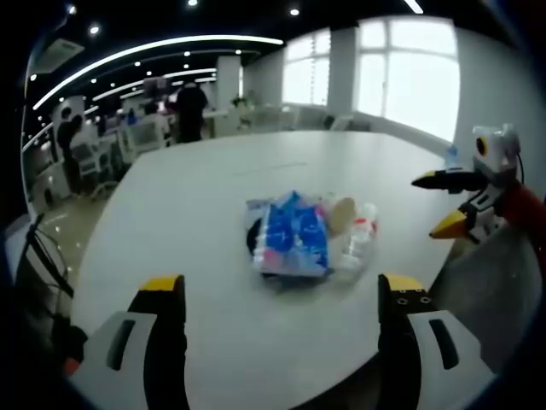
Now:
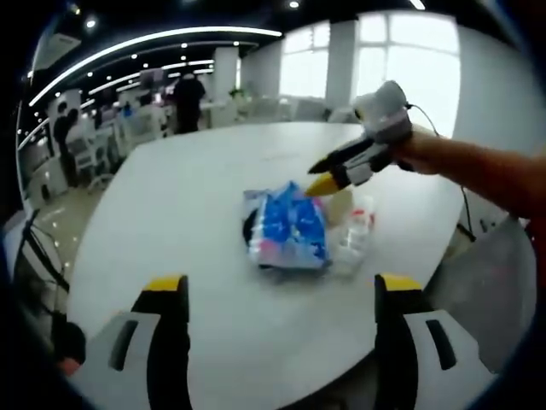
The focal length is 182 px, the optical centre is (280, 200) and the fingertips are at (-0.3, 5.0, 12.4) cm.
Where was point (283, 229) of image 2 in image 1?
[286, 238]
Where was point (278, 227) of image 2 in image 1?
[281, 236]
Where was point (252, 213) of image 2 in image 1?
[256, 222]
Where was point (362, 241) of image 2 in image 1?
[364, 249]
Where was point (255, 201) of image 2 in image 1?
[259, 210]
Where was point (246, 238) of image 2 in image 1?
[250, 248]
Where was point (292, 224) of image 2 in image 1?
[295, 233]
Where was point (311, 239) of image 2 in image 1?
[314, 248]
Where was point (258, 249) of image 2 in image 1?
[261, 258]
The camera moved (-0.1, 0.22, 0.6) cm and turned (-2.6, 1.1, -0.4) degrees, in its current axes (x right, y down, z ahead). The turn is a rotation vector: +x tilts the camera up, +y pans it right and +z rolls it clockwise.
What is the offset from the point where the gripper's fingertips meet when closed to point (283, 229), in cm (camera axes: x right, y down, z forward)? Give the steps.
Same point in image 1: (286, 238)
Lens distortion: small
Without the rotation = (286, 238) rotated by (2.6, -1.1, 0.4) degrees = (282, 229)
Shift in x = 282 - 283 = -1 px, too small to triangulate
Depth by eye ≈ 24.0 cm
Right of the camera = (x - centre x) * depth / focal length = (283 - 280) * 24.0 / 182 = 0.4 cm
Down from the camera = (y - centre y) * depth / focal length = (229 - 200) * 24.0 / 182 = 3.8 cm
Offset = (right, down, depth) - fingertips = (0.4, 3.8, 24.0) - (-0.3, 5.0, 12.4) = (0.7, -1.2, 11.6) cm
Would closing now pinch that exact spot? no
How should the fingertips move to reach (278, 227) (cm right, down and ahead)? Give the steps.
Same point in image 1: (281, 236)
Lens distortion: small
Without the rotation = (281, 236) rotated by (2.6, -1.1, 0.4) degrees = (277, 227)
Shift in x = 277 - 278 = -1 px, too small to triangulate
Depth by eye ≈ 24.2 cm
Right of the camera = (x - centre x) * depth / focal length = (278 - 280) * 24.2 / 182 = -0.3 cm
Down from the camera = (y - centre y) * depth / focal length = (227 - 200) * 24.2 / 182 = 3.6 cm
Offset = (right, down, depth) - fingertips = (-0.3, 3.6, 24.2) - (-0.3, 5.0, 12.4) = (0.0, -1.4, 11.8) cm
Would closing now pinch that exact spot? no
